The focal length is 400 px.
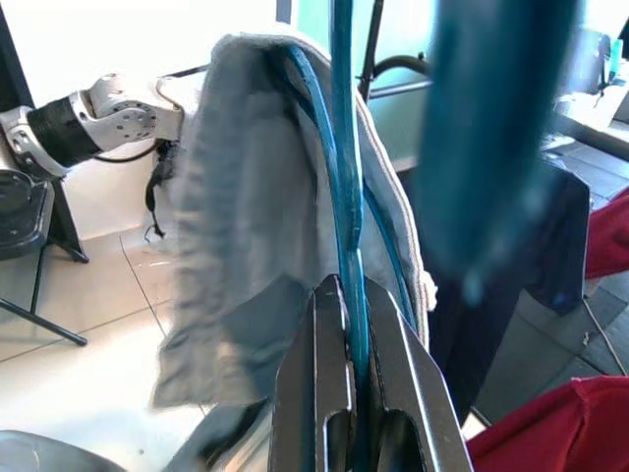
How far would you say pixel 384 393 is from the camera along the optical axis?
6.5cm

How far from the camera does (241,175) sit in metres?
0.154

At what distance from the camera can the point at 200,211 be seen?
166 millimetres

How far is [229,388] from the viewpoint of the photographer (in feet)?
0.608

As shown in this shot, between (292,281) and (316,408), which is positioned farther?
(292,281)

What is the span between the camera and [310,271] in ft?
0.546

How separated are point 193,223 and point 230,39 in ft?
0.259

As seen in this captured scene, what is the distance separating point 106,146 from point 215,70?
27.1cm

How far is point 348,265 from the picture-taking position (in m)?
0.081

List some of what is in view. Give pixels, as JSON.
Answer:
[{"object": "blue hanger", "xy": [347, 246]}]

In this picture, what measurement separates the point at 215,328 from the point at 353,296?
0.122 metres

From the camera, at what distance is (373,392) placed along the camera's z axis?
0.222 ft

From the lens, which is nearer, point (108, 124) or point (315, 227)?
point (315, 227)

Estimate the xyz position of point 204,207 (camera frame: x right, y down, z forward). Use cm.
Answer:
(-4.7, -0.8, 16.5)

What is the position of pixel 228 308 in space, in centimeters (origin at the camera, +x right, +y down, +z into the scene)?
(-4.0, 3.6, 18.0)

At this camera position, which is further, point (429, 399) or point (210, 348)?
point (210, 348)

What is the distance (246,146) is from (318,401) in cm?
10.6

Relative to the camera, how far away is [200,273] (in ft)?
0.582
